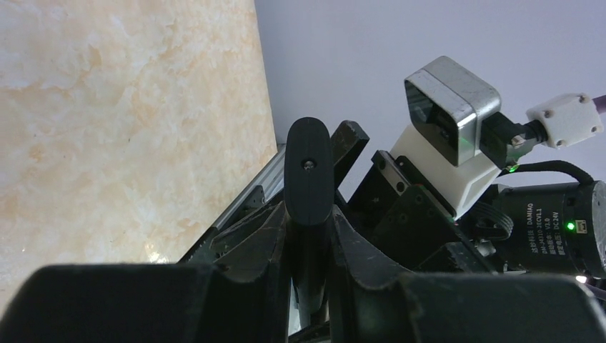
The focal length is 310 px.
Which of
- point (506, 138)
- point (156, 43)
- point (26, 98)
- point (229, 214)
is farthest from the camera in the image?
point (229, 214)

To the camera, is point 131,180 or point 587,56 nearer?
point 131,180

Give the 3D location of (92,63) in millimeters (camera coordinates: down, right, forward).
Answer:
(-108, -217, 308)

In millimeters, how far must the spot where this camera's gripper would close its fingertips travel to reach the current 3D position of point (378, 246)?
60

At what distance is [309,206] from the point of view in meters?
0.092

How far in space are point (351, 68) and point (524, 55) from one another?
35.7cm

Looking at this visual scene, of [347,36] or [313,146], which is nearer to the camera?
[313,146]

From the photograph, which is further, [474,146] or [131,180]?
[131,180]

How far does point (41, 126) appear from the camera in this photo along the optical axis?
0.265 meters

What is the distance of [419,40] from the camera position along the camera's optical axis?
660 mm

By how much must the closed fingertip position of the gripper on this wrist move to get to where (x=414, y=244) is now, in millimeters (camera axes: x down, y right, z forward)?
(20, 58, 18)

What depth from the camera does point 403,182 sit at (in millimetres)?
187

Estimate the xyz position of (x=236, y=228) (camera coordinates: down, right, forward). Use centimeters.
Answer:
(3.6, -4.6, 19.7)

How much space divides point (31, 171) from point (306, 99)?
1.974 ft

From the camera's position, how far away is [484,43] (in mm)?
633

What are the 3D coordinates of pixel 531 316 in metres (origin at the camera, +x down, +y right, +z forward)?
(0.016, 0.024, 0.033)

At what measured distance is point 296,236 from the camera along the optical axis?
96 millimetres

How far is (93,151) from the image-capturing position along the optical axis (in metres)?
0.312

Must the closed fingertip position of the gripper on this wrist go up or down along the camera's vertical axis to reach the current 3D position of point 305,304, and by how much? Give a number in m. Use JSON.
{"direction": "down", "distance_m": 0.040}

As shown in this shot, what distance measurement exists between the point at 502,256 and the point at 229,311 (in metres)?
0.207

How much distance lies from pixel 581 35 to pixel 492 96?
67.4 centimetres

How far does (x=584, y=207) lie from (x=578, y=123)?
1.81 inches

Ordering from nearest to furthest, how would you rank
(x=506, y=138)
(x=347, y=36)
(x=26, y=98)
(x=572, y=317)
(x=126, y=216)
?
(x=572, y=317) < (x=506, y=138) < (x=26, y=98) < (x=126, y=216) < (x=347, y=36)

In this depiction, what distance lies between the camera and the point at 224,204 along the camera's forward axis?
1.815 feet

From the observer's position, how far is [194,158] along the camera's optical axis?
469 millimetres

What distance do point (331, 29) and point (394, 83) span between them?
7.45 inches

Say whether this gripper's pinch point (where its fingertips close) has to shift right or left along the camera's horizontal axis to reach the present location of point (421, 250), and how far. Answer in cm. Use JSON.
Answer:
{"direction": "right", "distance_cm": 6.0}
